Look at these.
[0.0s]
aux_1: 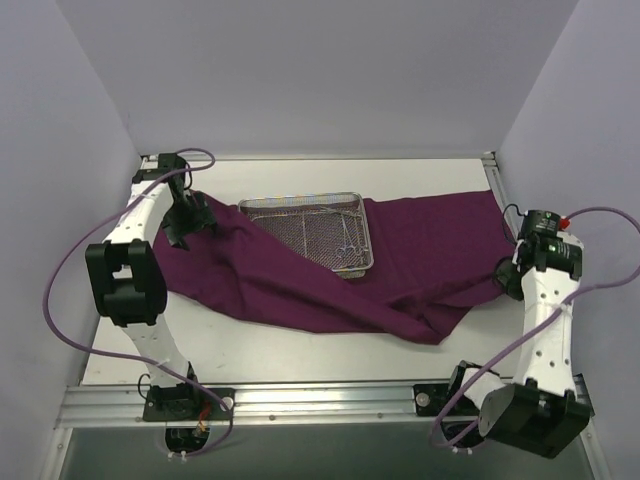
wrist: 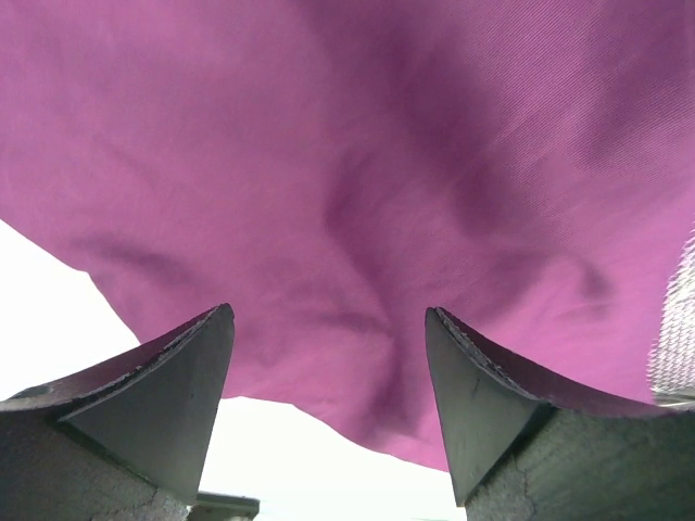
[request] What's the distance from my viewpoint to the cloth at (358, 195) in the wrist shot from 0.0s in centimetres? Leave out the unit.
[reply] 20.7
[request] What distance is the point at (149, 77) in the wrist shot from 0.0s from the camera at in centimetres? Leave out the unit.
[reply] 17.6
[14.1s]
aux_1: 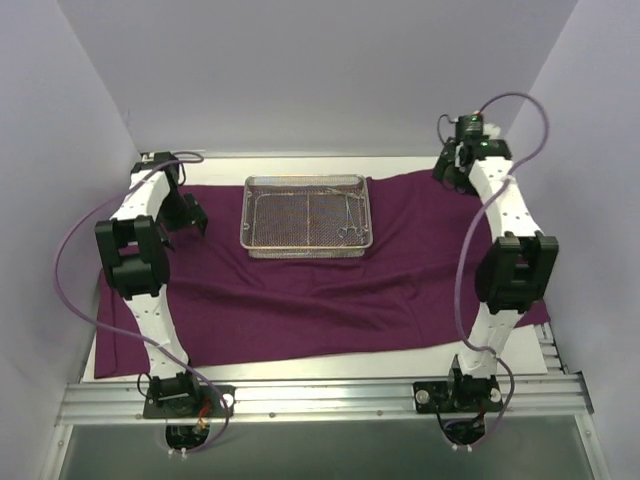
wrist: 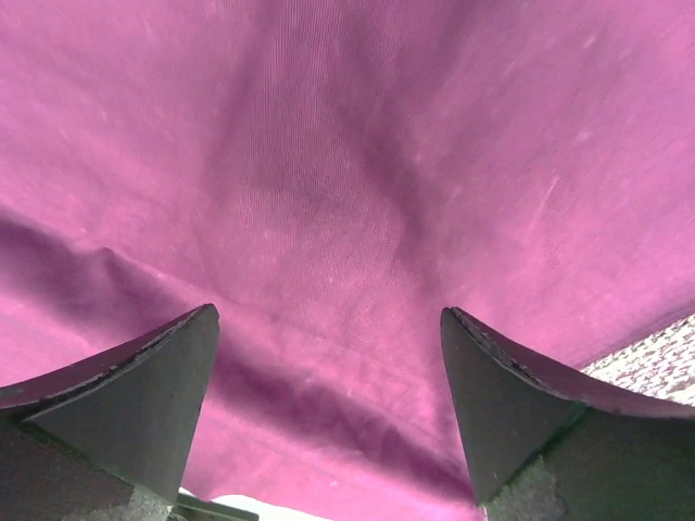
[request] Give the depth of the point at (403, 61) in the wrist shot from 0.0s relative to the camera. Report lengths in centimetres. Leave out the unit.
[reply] 16.1
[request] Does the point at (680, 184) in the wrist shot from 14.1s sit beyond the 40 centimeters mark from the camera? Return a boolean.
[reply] False
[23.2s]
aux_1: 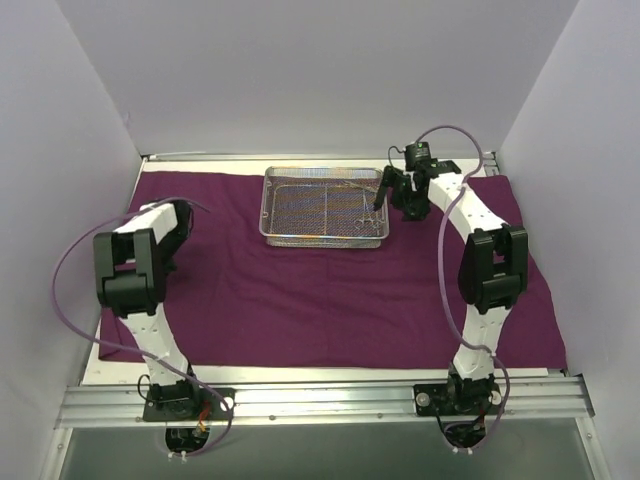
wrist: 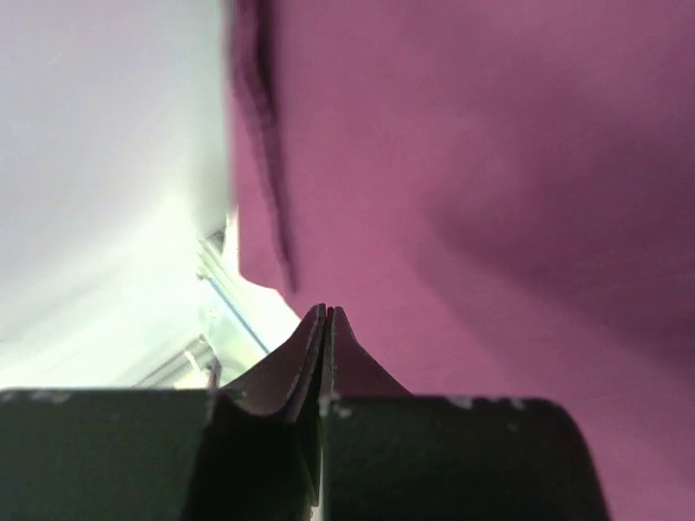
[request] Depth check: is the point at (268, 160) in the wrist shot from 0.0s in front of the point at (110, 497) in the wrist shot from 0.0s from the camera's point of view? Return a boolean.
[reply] False
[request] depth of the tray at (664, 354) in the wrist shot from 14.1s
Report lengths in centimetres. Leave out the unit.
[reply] 20.4
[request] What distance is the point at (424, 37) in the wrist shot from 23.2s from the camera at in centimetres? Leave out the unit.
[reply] 12.6
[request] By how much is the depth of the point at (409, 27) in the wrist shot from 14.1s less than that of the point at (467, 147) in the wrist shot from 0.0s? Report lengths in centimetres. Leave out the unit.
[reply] 3.8
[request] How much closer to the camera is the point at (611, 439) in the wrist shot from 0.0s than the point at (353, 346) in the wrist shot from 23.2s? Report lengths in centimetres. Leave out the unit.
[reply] 5.6
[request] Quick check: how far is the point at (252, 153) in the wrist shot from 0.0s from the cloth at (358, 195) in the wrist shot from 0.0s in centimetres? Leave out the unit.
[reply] 5.4
